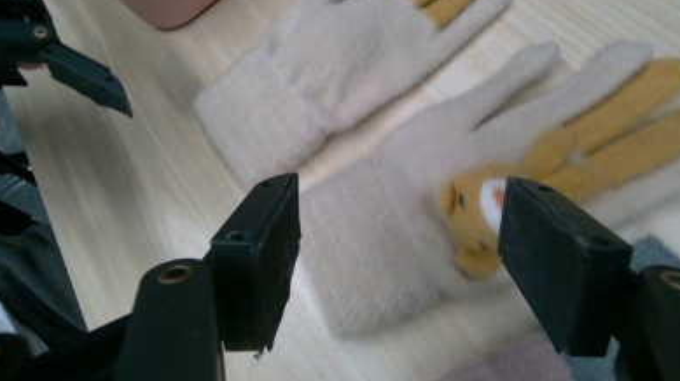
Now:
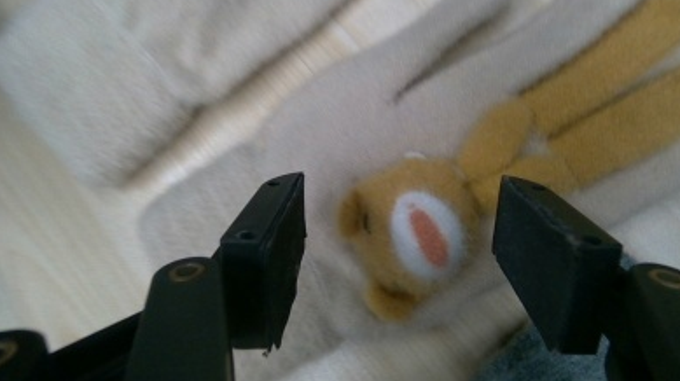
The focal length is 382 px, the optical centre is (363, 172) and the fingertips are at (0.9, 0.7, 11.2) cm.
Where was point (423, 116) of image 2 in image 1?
[495, 139]
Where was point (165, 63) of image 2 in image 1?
[313, 105]
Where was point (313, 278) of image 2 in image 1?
[418, 246]
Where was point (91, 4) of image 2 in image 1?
[269, 68]
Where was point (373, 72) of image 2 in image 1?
[458, 111]
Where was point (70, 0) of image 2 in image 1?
[256, 66]
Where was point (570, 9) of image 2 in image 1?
[594, 72]
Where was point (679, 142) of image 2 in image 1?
out of view
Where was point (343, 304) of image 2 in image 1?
[441, 265]
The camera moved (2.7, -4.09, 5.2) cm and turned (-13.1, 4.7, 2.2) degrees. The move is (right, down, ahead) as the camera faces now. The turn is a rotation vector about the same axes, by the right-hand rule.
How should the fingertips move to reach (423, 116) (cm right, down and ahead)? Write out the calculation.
Same point in image 1: (495, 139)
Lens distortion: small
With the camera's turn undone = (495, 139) rotated by (13.1, -4.7, -2.2) degrees = (463, 45)
Disparity in y = 45 - 116 = -71 px
Pixels from centre = 45 - 172 = -127 px
Depth = (focal length × move down - pixels from centre × move ahead) / disparity = (382 × (-4.09) - (-127) × 5.2) / (-71) = (-1562.38 - (-660.4)) / (-71) = -901.98 / (-71) = 12.7 cm
Right of the camera = (x - centre x) × depth / focal length = (423 - 363) × 12.7 / 382 = 2.0 cm
Down from the camera = (y - centre y) × depth / focal length = (116 - 172) × 12.7 / 382 = -1.9 cm
From the fingertips = (right, down, depth) - fingertips = (2.0, -1.9, 12.7) - (0.9, 0.7, 11.2) = (1.1, -2.6, 1.5) cm
Would the fingertips close on that exact spot? no
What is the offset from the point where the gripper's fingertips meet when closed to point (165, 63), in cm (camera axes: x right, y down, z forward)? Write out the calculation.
Same point in image 1: (313, 105)
Lens distortion: small
With the camera's turn undone = (313, 105) rotated by (13.1, -4.7, -2.2) degrees = (271, 10)
Disparity in x = 271 - 165 = 106 px
Pixels from centre = 271 - 363 = -92 px
Depth = (focal length × move right - pixels from centre × move ahead) / disparity = (382 × 2.7 - (-92) × 5.2) / 106 = (1031.4 - (-478.4)) / 106 = 1509.8 / 106 = 14.2 cm
Right of the camera = (x - centre x) × depth / focal length = (165 - 363) × 14.2 / 382 = -7.4 cm
Down from the camera = (y - centre y) × depth / focal length = (63 - 172) × 14.2 / 382 = -4.1 cm
From the fingertips = (right, down, depth) - fingertips = (-7.4, -4.1, 14.2) - (0.9, 0.7, 11.2) = (-8.3, -4.8, 3.0) cm
Would the fingertips close on that exact spot? no
